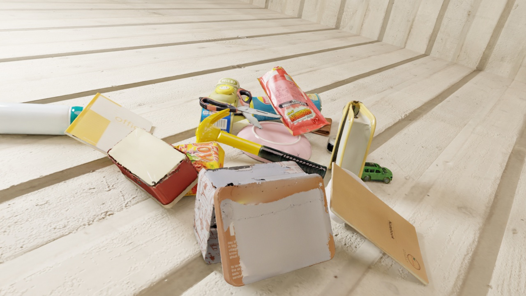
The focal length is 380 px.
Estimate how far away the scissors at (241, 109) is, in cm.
94.1
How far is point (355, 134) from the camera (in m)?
0.833
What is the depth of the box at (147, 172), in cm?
67.1
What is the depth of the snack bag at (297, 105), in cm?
98.1
